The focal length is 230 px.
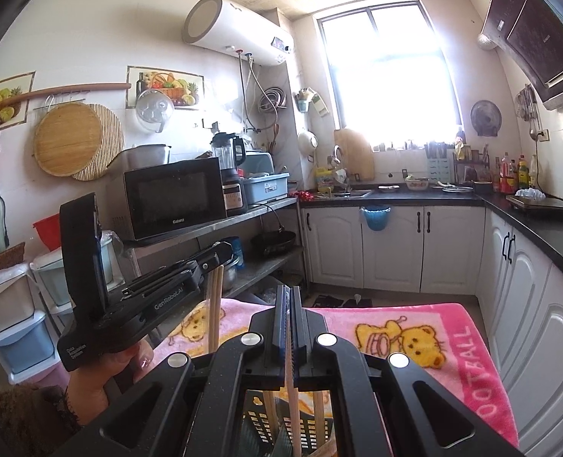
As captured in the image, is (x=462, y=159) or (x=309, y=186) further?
(x=309, y=186)

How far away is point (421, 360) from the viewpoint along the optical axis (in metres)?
0.348

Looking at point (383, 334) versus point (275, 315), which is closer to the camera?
point (275, 315)

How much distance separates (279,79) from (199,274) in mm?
2015

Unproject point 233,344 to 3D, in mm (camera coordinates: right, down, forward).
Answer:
(-18, 41, 75)

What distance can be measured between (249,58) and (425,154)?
1537 mm

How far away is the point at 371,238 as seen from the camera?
1408 millimetres

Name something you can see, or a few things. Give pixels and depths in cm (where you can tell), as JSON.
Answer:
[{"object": "fuzzy pink blanket", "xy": [423, 320], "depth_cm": 46.3}, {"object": "slotted black utensil basket", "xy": [289, 434]}, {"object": "bare chopstick", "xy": [293, 404]}]

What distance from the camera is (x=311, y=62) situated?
1822 millimetres

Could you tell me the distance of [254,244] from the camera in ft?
5.065

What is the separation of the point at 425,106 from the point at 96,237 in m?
2.164

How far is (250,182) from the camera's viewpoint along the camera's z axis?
1303 mm

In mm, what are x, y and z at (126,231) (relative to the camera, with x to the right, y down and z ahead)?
(-609, 7, 768)

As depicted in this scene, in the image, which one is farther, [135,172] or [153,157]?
[153,157]

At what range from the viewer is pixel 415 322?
1.526 feet

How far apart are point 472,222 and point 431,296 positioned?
56.7cm

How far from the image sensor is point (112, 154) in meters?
0.881

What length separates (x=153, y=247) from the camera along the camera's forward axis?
76.0cm
